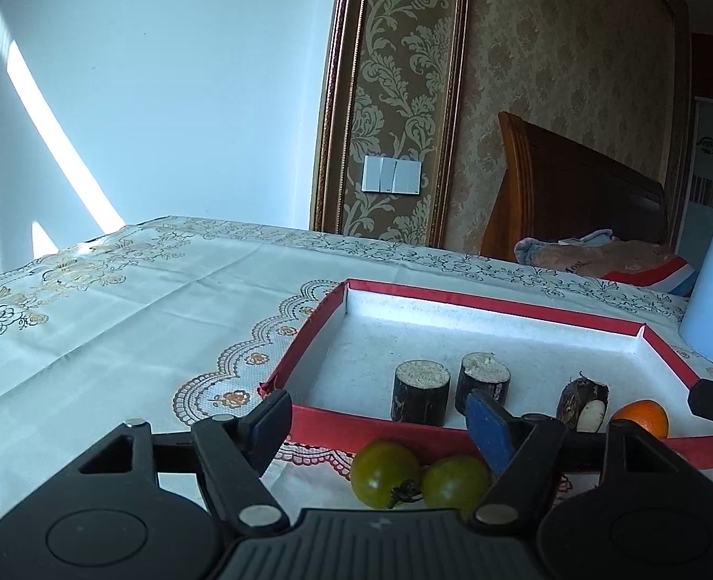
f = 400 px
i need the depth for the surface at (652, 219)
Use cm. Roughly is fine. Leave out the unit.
191
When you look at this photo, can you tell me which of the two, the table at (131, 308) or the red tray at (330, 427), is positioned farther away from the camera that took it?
table
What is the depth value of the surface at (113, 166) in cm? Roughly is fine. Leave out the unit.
74
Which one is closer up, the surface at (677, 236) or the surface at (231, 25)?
surface at (231, 25)
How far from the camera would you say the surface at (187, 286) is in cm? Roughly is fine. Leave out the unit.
41
